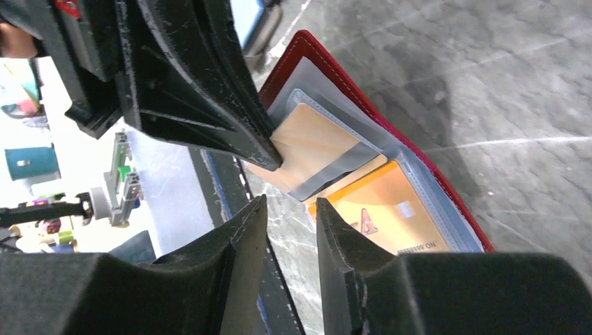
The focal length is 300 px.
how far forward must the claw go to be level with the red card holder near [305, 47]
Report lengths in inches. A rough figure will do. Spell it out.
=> Two inches
